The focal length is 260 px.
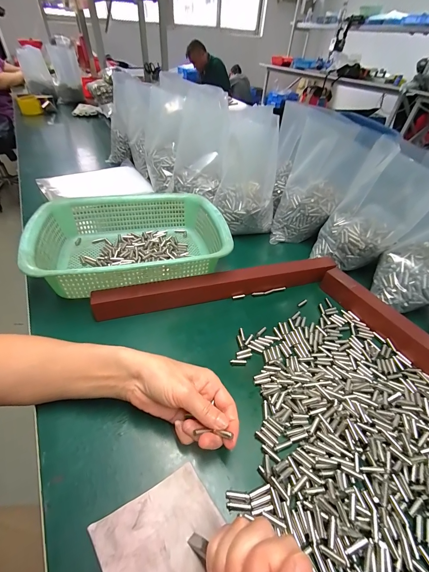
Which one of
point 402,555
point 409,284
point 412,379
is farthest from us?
point 409,284

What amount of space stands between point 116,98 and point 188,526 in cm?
88.5

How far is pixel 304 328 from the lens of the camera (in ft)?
1.25

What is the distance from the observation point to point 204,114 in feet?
1.83

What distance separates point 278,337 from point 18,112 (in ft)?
5.06

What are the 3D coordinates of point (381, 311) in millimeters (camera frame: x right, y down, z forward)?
(246, 38, 378)

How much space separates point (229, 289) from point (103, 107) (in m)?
1.31

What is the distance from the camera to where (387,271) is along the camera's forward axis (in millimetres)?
409

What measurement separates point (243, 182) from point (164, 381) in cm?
44.8

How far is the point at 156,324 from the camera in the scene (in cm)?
38.3

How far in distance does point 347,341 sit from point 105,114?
1.45m

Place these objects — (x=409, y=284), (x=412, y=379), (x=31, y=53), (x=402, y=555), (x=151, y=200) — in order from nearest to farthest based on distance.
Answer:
(x=402, y=555) < (x=412, y=379) < (x=409, y=284) < (x=151, y=200) < (x=31, y=53)

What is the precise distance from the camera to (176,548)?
205 mm

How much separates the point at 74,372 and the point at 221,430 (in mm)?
155

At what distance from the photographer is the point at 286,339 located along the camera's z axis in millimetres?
364

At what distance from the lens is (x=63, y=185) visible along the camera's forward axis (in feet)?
2.20

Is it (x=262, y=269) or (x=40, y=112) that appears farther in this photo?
(x=40, y=112)

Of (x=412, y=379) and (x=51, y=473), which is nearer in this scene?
(x=51, y=473)

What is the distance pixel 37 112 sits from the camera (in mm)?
1168

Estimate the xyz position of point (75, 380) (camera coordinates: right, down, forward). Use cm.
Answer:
(-14.0, 9.5, 25.8)

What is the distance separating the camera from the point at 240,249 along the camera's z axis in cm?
57.4

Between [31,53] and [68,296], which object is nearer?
[68,296]

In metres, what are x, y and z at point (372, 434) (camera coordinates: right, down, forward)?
(0.169, 0.158, 0.273)
